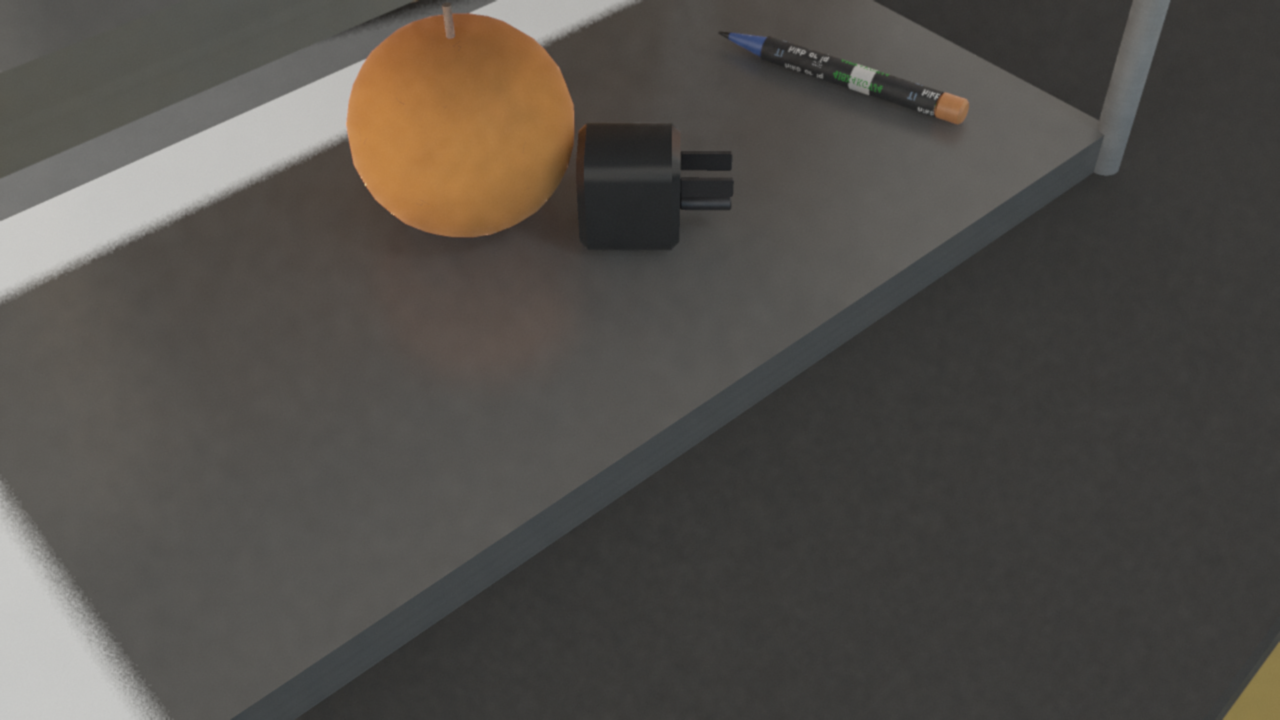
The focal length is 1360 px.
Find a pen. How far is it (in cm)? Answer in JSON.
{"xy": [855, 76], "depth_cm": 47.1}
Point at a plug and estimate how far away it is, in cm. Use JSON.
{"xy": [642, 185], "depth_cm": 39.6}
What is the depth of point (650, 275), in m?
0.412
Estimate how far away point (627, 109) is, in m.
0.471
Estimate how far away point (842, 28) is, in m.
0.506
